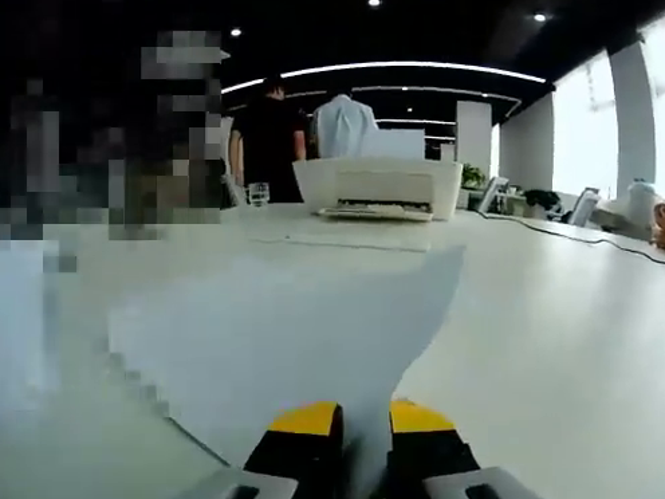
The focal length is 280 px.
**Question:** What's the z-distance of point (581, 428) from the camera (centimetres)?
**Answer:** 8 centimetres

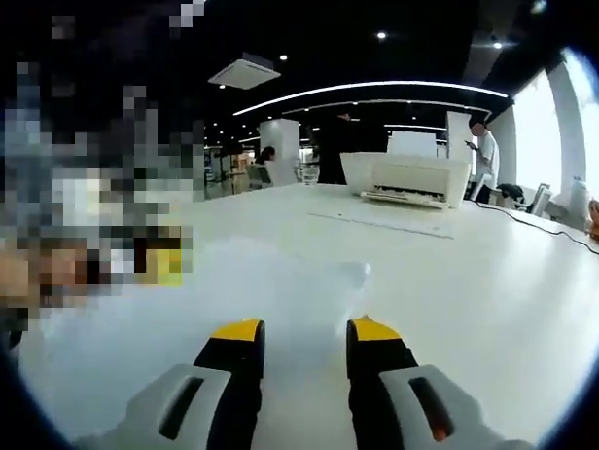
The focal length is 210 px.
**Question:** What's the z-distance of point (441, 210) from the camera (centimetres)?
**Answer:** 47 centimetres

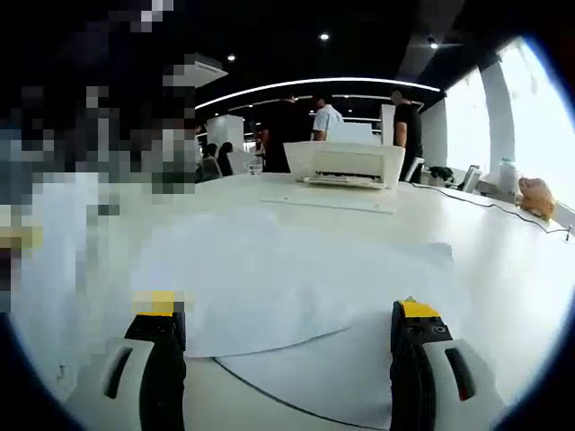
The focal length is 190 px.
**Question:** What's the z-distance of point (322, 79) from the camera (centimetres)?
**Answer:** 302 centimetres

